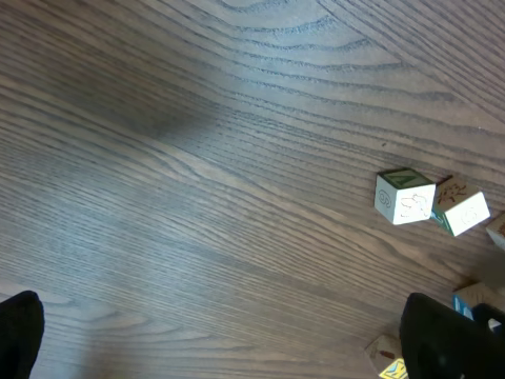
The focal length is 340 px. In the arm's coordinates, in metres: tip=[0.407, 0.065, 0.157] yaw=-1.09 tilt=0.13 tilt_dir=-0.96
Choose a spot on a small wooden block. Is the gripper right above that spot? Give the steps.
Small wooden block: pixel (460, 212)
Where the gripper would land: (188, 140)
Offset right in the picture ≈ 0.206 m
Offset up in the picture ≈ -0.053 m
Picture right, in the arm's axes = (cos(yaw), sin(yaw)) = (cos(-1.09), sin(-1.09)) = (0.462, -0.887)
Picture up, in the arm's axes = (-sin(yaw), cos(yaw)) = (0.887, 0.462)
Move = offset right * picture right + offset up * picture up = 0.206 * (0.462, -0.887) + (-0.053) * (0.887, 0.462) = (0.048, -0.207) m
Target = tip + move = (0.407, 0.065) + (0.048, -0.207) = (0.455, -0.142) m
Distance to move = sqrt(0.048^2 + (-0.207)^2) = 0.212 m
Lined up (within 0.02 m)? 0.212 >= 0.02, so no
